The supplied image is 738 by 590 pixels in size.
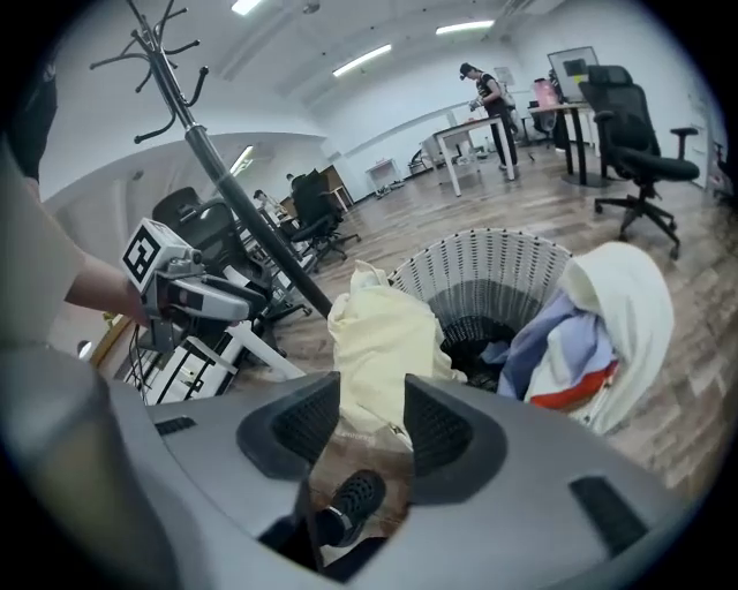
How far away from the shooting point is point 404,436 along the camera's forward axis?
0.510ft

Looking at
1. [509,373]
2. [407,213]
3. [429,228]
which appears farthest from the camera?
[407,213]

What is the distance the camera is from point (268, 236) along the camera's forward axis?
39.0cm

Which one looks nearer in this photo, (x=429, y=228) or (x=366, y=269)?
(x=366, y=269)

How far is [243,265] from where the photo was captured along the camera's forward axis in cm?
95.7

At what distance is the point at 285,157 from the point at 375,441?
6.360 metres

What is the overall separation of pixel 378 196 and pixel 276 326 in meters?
3.979

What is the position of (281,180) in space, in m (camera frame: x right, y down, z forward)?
(-2.831, -3.565, 4.607)

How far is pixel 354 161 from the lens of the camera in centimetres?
421.4

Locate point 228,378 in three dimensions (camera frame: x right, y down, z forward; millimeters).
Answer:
(-1190, 721, 1127)

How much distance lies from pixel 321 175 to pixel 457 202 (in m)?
1.603

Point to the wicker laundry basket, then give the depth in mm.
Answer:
(486, 264), 394 mm

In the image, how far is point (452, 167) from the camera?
155.0 cm

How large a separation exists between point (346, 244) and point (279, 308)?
119.5 centimetres

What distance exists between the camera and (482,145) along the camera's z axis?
314.2 centimetres

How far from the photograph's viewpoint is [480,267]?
1.346ft

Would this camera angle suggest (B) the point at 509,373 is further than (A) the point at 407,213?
No

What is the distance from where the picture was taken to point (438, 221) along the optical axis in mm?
1461
